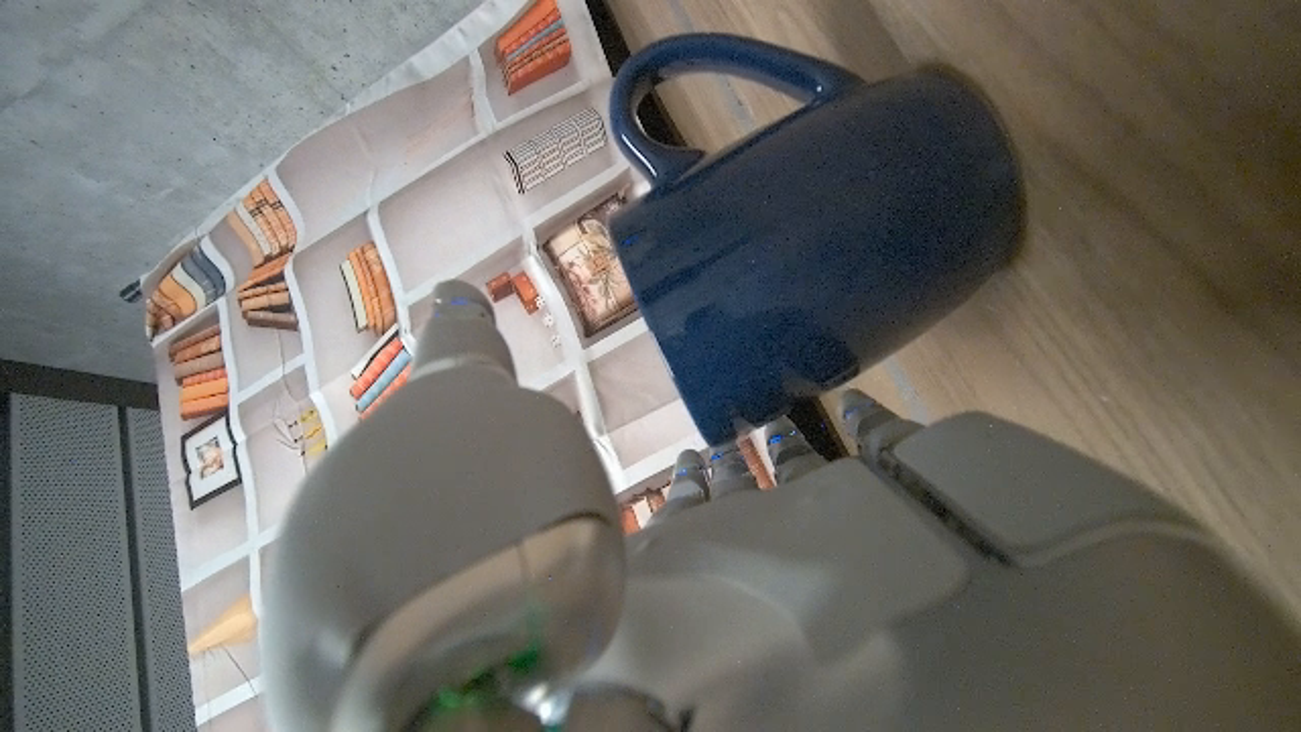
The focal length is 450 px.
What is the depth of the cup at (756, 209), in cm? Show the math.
Actual size ≈ 10.4 cm
Edge pixels: (629, 273), (980, 98)
Size in pixels = √((980 − 629)² + (273 − 98)²) = 392 px
Distance from the camera = focal length × actual size / size in pixels = 450 × 10.4 / 392 = 11.9 cm
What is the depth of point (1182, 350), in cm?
10.0
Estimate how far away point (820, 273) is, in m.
0.113
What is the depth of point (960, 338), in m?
0.180
